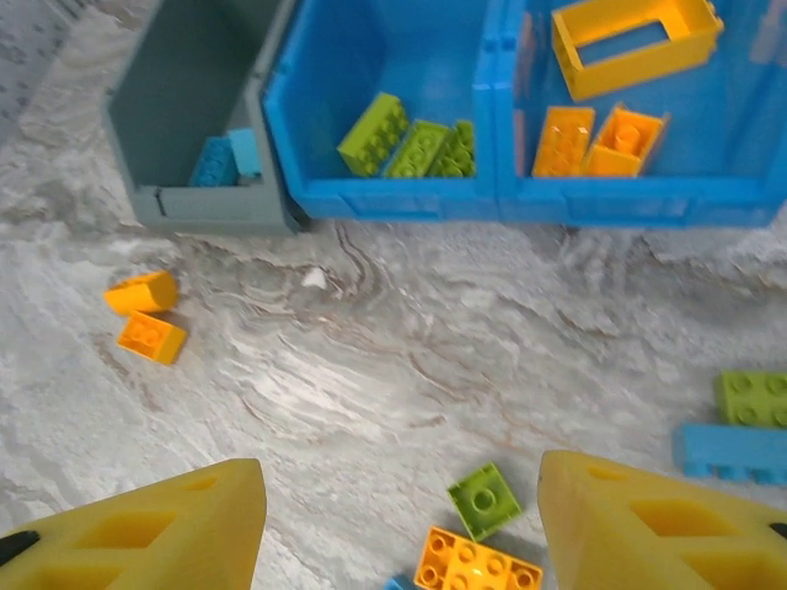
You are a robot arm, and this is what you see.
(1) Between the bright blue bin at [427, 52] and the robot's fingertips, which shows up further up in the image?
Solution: the bright blue bin at [427, 52]
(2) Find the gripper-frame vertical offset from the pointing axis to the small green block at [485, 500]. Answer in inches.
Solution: down 5.8 inches
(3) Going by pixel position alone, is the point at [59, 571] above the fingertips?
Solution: nope
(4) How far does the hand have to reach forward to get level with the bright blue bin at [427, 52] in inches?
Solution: roughly 16.8 inches
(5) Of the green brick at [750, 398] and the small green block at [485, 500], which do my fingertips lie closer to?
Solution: the small green block
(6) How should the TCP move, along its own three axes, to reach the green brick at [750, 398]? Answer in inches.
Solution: right 7.3 inches, then down 3.3 inches, then forward 5.2 inches
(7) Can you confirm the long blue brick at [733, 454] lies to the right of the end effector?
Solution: yep
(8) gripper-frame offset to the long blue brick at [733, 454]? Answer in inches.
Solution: right 6.5 inches, then down 3.8 inches, then forward 4.2 inches
